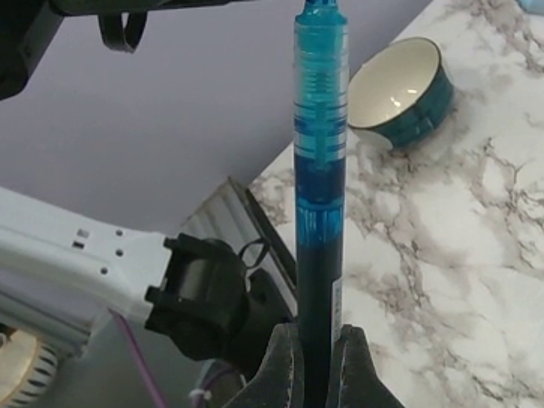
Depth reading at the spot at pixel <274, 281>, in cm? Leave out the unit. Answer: 62.4
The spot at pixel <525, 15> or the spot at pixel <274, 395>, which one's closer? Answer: spot at pixel <274, 395>
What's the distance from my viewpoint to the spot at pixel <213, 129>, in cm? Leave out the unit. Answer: 76.6
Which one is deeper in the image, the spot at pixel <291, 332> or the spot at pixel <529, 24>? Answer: spot at pixel <529, 24>
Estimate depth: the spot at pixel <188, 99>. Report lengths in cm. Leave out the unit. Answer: 73.8
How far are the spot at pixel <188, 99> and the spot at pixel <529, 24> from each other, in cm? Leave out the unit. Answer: 39.4
